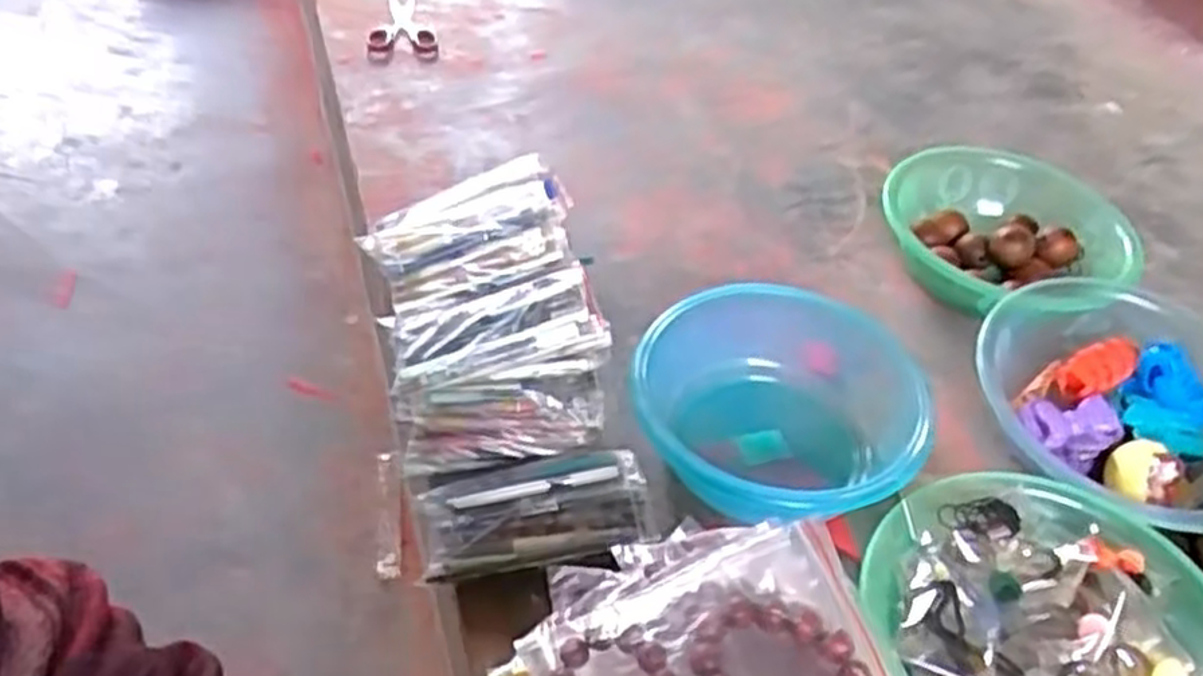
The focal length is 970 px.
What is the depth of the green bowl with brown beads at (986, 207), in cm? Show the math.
Endpoints: (892, 234), (1139, 235)
True size ≈ 24.0 cm
Size in pixels = sqrt((1139 - 892)^2 + (235 - 234)^2) = 247 px
Distance = focal length * true size / size in pixels = 970 * 24.0 / 247 = 94.3 cm
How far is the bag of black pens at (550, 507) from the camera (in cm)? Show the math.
Endpoints: (421, 542), (648, 487)
True size ≈ 16.7 cm
Size in pixels = sqrt((648 - 421)^2 + (542 - 487)^2) = 234 px
Distance = focal length * true size / size in pixels = 970 * 16.7 / 234 = 69.2 cm
